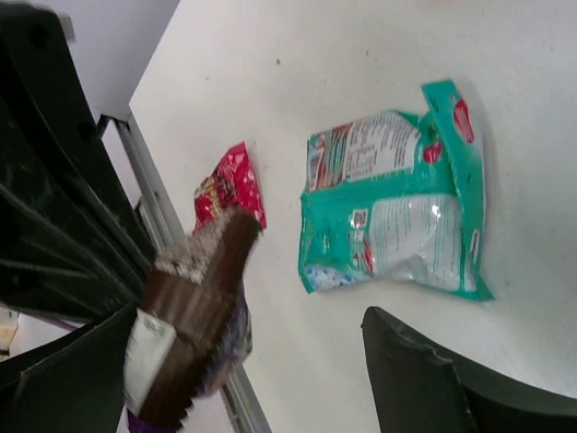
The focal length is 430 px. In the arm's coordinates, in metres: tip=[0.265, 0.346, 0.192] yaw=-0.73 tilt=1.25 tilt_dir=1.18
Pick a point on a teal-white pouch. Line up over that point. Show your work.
Teal-white pouch: pixel (395, 194)
Spot straight below the gripper: (252, 316)
Error right in the image ~ -0.013 m (measured parallel to the ground, though from here the point appears right of the landing spot)
Error up in the image ~ 0.090 m
Image right, in the arm's axes = (cos(yaw), sin(yaw)) = (cos(-0.73), sin(-0.73)) = (0.745, -0.667)
Image up, in the arm's axes = (-sin(yaw), cos(yaw)) = (0.667, 0.745)
Move = error right * image right + error up * image up = -0.013 * (0.745, -0.667) + 0.090 * (0.667, 0.745) = (0.050, 0.076) m
Target = tip + move = (0.265, 0.346) + (0.050, 0.076) = (0.315, 0.422) m
Distance to move = sqrt(0.050**2 + 0.076**2) = 0.091 m
Already lined up (within 0.02 m)? 0.091 >= 0.02, so no
